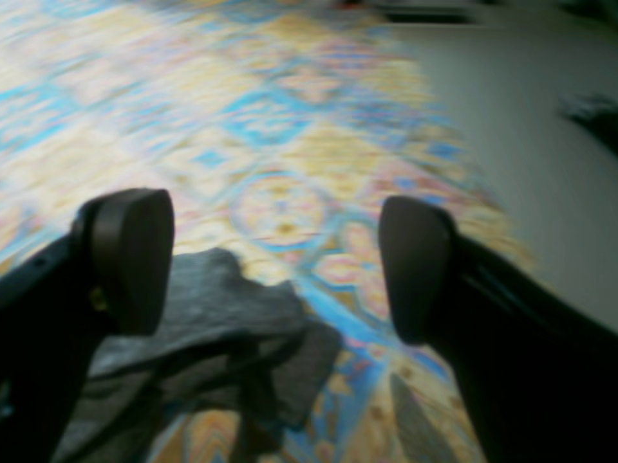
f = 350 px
<question>Report the depth value at the spot at 3,218.</question>
<answer>25.1 cm</answer>
<question>So how far is the spot at 3,218 from the spot at 499,193?</question>
<answer>43.4 cm</answer>
<question>Find the distance between the spot at 37,51 and the camera.</question>
<answer>37.7 cm</answer>
<question>I need the actual distance from the spot at 142,20 to the spot at 447,75, not the on-screen one.</question>
<answer>40.8 cm</answer>
<question>Does the spot at 274,341 sit beyond the 40 cm mark from the camera?</question>
<answer>no</answer>
